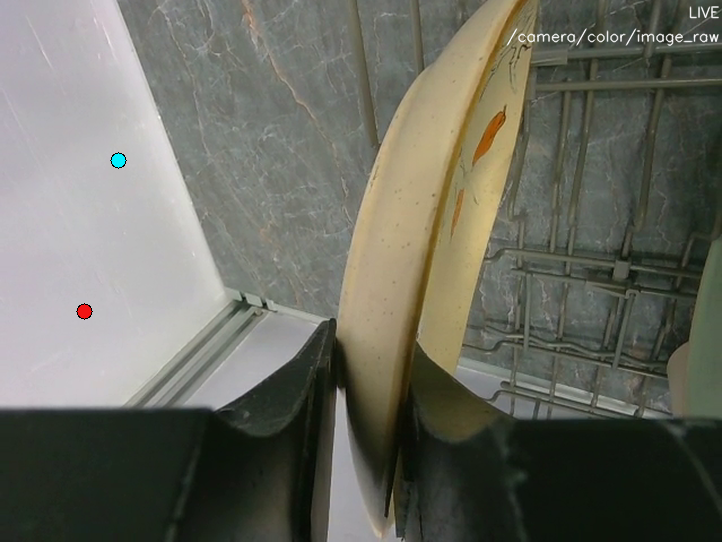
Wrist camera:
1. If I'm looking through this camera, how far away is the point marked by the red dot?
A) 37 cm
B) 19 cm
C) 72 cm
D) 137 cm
A) 37 cm
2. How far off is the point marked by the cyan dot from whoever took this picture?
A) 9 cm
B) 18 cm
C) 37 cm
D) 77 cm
C) 37 cm
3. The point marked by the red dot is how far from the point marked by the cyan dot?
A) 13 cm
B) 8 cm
A) 13 cm
